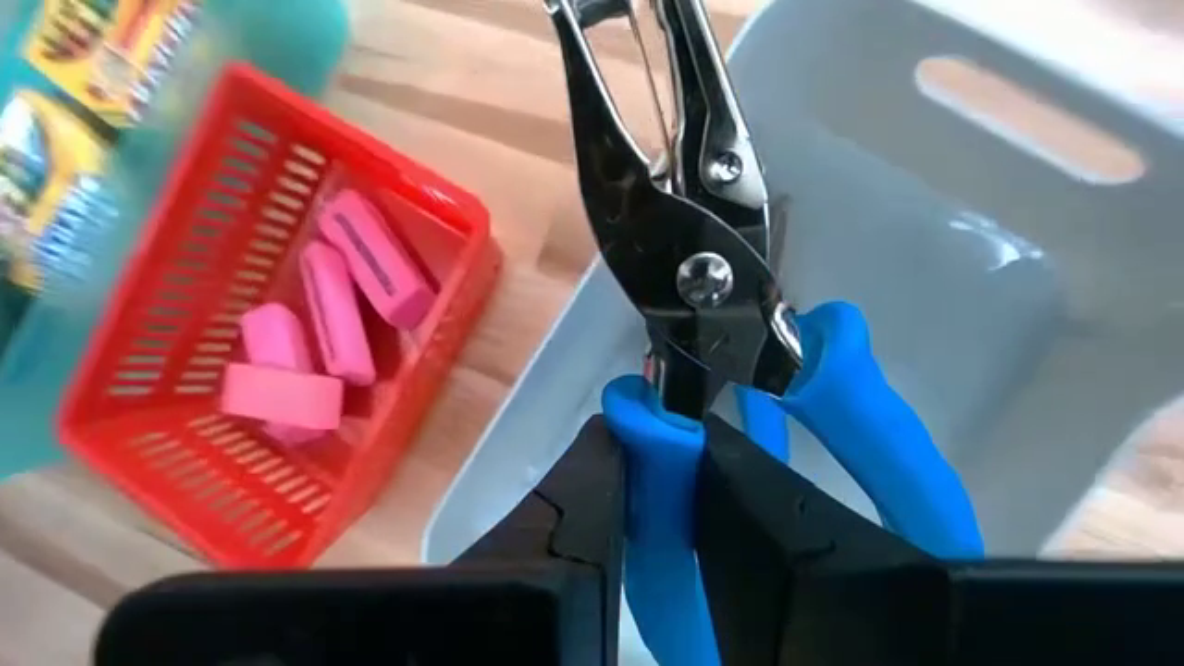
What's the physical length of the pink eraser near (x=335, y=311)? Use mm. Just the number. 58
Can you tell me whether the pink eraser near (x=335, y=311) or the grey tray is closer to the camera? grey tray
The red basket — depth? Use mm. Just the number. 229
